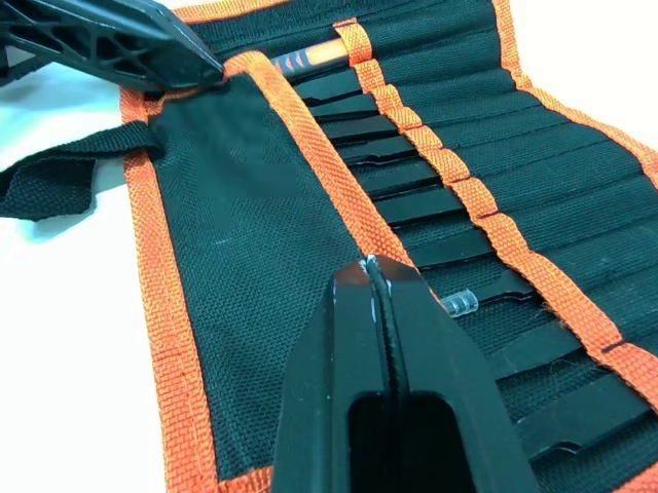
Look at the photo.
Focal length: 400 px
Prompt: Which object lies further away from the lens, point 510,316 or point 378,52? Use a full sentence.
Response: Between point 510,316 and point 378,52, the greater distance from the camera belongs to point 378,52.

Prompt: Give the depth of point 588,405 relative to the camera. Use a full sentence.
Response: In camera coordinates, point 588,405 has a depth of 8.7 cm.

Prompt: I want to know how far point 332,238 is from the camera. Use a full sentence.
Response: The distance between the lens and point 332,238 is 11.4 cm.

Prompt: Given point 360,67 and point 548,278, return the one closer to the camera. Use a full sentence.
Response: Checking point 360,67 against point 548,278, the one with less depth is point 548,278.

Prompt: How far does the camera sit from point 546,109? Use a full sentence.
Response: The range from the camera to point 546,109 is 16.1 cm.

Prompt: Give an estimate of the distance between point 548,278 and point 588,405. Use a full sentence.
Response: distance from point 548,278 to point 588,405 is roughly 3.3 cm

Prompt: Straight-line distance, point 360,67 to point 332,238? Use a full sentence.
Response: The direct distance between point 360,67 and point 332,238 works out to 8.4 cm.

